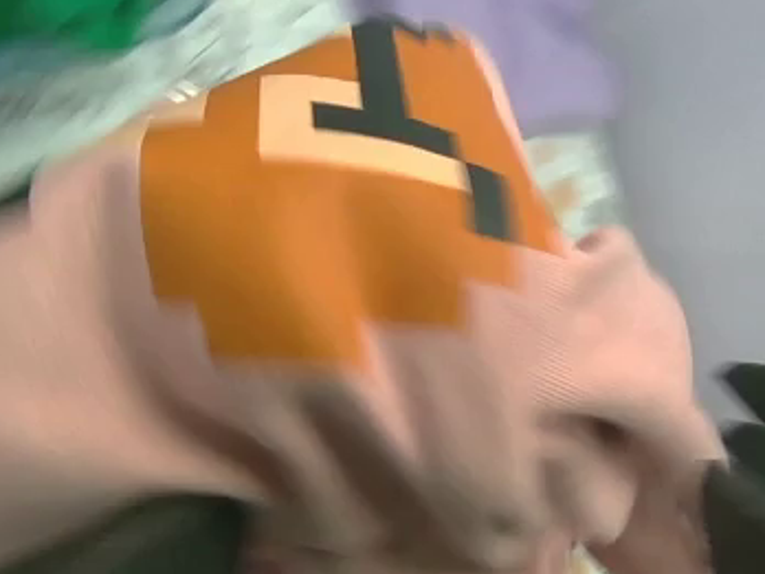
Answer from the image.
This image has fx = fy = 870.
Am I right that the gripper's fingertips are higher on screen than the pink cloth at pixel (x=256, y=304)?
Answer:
No.
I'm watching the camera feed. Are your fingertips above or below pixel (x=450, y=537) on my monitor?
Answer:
The fingertips appear above pixel (x=450, y=537) in the camera image.
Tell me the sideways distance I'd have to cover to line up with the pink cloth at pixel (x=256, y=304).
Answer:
For the fingers to line up with the pink cloth at pixel (x=256, y=304), the hand should shift 2.5 cm to the left.
